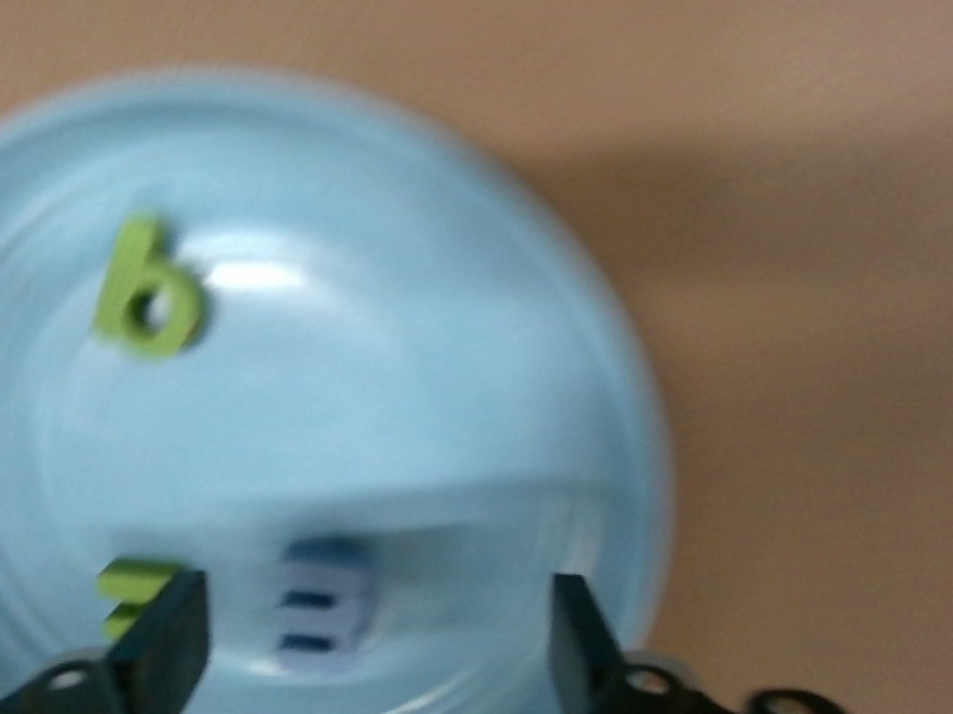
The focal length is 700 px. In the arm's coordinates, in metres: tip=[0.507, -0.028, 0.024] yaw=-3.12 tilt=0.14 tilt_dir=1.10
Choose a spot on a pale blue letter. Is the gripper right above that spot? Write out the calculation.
Pale blue letter: at (317, 597)
Where the gripper would land: (389, 569)
Offset right in the picture: about -0.019 m
Offset up in the picture: about -0.008 m
Picture right, in the arm's axes = (cos(yaw), sin(yaw)) = (cos(-3.12), sin(-3.12)) = (-1.000, -0.022)
Picture up, in the arm's axes = (-sin(yaw), cos(yaw)) = (0.022, -1.000)
Move = offset right * picture right + offset up * picture up = -0.019 * (-1.000, -0.022) + (-0.008) * (0.022, -1.000) = (0.019, 0.008) m
New position = tip + move = (0.507, -0.028) + (0.019, 0.008) = (0.526, -0.020) m
Distance to move = sqrt(0.019^2 + 0.008^2) = 0.021 m
Lined up (within 0.02 m)? 0.021 >= 0.02, so no
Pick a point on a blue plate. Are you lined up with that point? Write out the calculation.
Blue plate: at (561, 335)
Where the gripper would land: (389, 569)
Offset right in the picture: about 0.043 m
Offset up in the picture: about 0.066 m
Picture right, in the arm's axes = (cos(yaw), sin(yaw)) = (cos(-3.12), sin(-3.12)) = (-1.000, -0.022)
Picture up, in the arm's axes = (-sin(yaw), cos(yaw)) = (0.022, -1.000)
Move = offset right * picture right + offset up * picture up = 0.043 * (-1.000, -0.022) + 0.066 * (0.022, -1.000) = (-0.042, -0.067) m
New position = tip + move = (0.507, -0.028) + (-0.042, -0.067) = (0.465, -0.095) m
Distance to move = sqrt((-0.042)^2 + (-0.067)^2) = 0.079 m
Lined up (within 0.02 m)? 0.079 >= 0.02, so no
